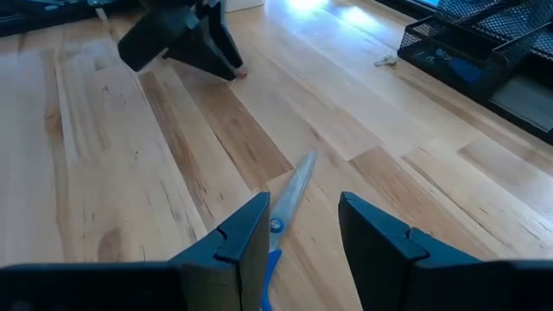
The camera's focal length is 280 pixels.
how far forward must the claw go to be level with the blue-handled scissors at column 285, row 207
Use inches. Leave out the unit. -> 3.7
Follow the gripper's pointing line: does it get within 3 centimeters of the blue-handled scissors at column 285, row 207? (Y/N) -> N
